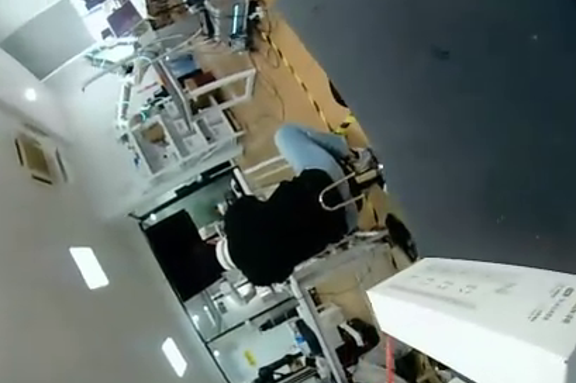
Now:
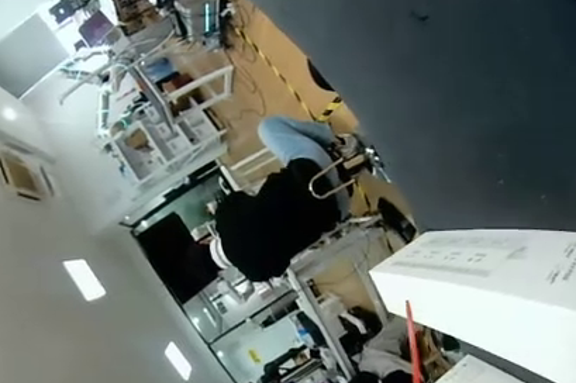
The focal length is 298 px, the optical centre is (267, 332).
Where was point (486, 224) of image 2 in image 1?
[482, 256]
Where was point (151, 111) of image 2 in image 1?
[171, 107]
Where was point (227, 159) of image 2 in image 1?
[241, 162]
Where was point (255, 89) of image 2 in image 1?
[276, 94]
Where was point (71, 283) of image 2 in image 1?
[75, 270]
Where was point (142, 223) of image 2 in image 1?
[151, 216]
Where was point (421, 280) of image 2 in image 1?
[413, 306]
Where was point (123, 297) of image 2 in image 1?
[125, 289]
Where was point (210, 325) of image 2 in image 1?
[209, 324]
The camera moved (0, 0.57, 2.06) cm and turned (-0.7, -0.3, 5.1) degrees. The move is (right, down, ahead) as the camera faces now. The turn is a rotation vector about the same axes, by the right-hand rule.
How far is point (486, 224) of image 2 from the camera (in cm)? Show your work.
Match in image 1: (482, 256)
Lens distortion: too large to triangulate
Depth ≈ 23.4 cm
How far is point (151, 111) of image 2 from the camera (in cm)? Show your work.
Match in image 1: (171, 107)
Lens distortion: too large to triangulate
Depth ≈ 328.6 cm
